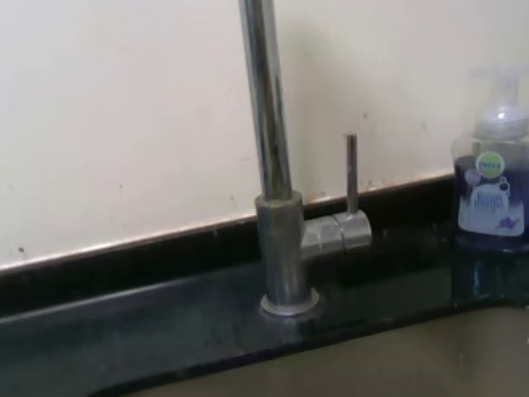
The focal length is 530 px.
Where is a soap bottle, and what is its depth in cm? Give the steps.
Position in the image: (500, 153)
Endpoints: (502, 69), (502, 251)
Size in the image = 251 - 69 = 182 px
Physical size ≈ 16.9 cm
Depth = focal length * physical size / size in the image = 530 * 16.9 / 182 = 49.2 cm
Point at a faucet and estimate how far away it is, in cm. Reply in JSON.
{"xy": [296, 240], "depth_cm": 42.3}
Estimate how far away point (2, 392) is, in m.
0.40
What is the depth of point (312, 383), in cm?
41.9
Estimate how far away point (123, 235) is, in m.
0.51
